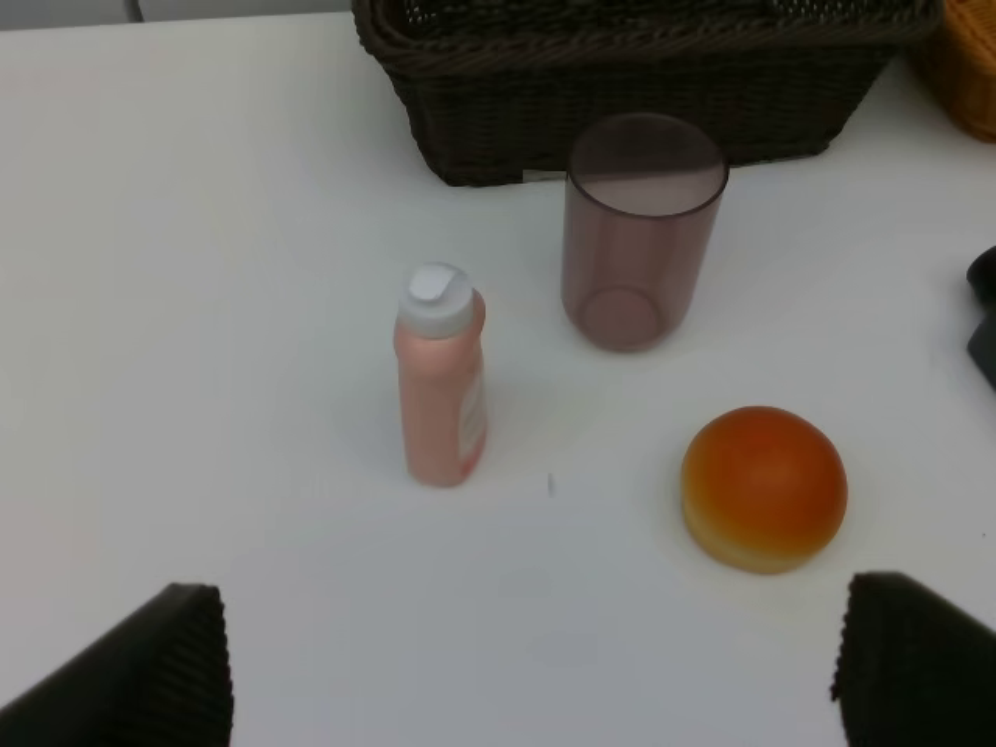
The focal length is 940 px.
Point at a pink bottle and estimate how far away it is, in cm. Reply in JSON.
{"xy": [441, 382], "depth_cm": 35.3}
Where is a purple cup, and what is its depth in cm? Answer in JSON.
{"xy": [640, 235], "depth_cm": 38.7}
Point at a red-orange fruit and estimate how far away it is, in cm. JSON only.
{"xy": [764, 487], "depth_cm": 36.9}
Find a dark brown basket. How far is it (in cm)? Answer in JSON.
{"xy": [621, 94], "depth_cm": 48.4}
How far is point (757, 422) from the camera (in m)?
0.387
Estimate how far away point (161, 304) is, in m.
0.475
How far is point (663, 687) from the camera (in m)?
0.369
